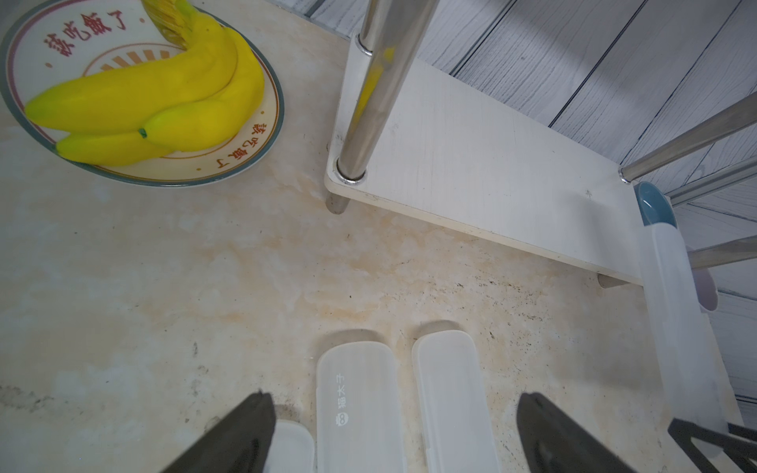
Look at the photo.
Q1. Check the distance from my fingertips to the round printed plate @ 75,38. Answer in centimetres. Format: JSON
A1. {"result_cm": 37.4}

